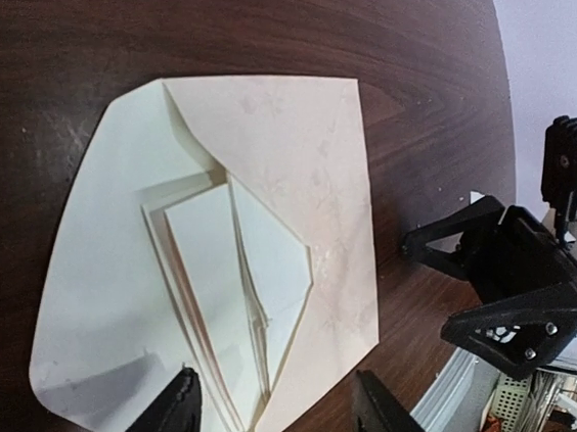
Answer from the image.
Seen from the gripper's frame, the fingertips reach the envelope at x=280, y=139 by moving 0.1cm to the right, 5.5cm up and 7.6cm forward.
